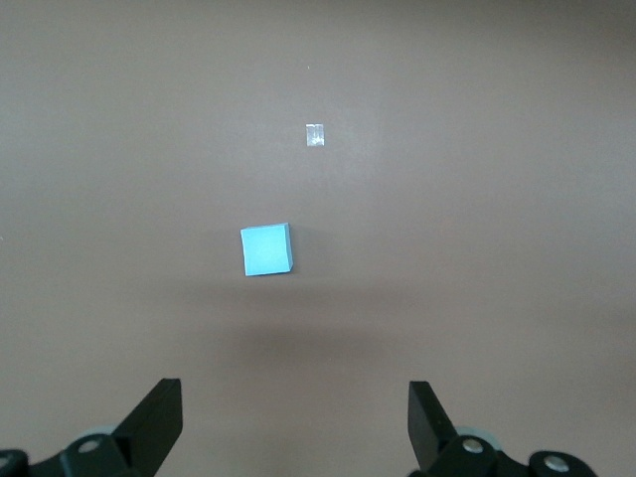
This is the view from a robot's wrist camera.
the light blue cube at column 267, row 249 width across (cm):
6.2
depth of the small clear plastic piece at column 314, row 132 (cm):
54.6
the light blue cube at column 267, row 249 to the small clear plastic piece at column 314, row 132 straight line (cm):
18.0
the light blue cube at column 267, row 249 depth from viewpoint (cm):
50.8
